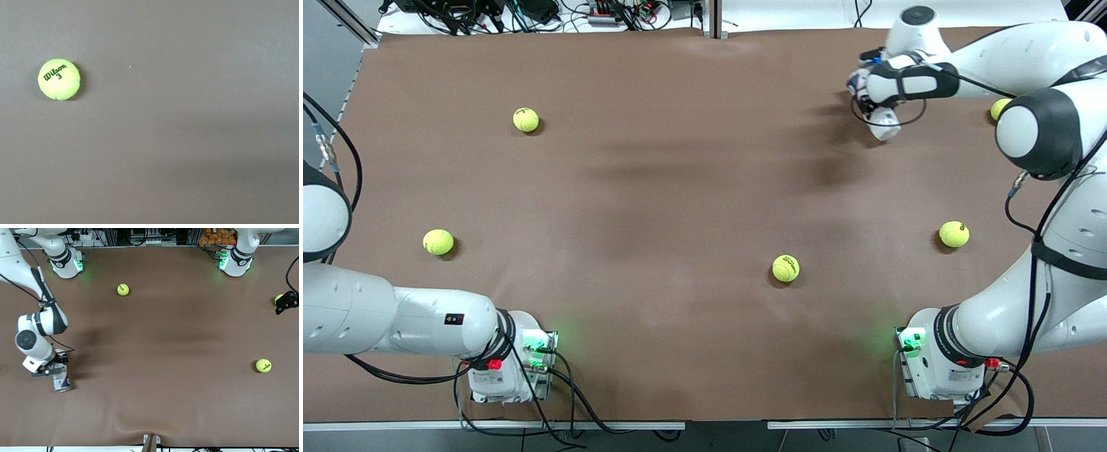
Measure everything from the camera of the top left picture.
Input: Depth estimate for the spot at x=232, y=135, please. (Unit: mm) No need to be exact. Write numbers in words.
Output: Five hundred ninety-eight millimetres
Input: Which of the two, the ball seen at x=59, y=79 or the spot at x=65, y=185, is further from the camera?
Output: The spot at x=65, y=185
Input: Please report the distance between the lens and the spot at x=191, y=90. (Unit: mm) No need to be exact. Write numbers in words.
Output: Five hundred eighty-six millimetres
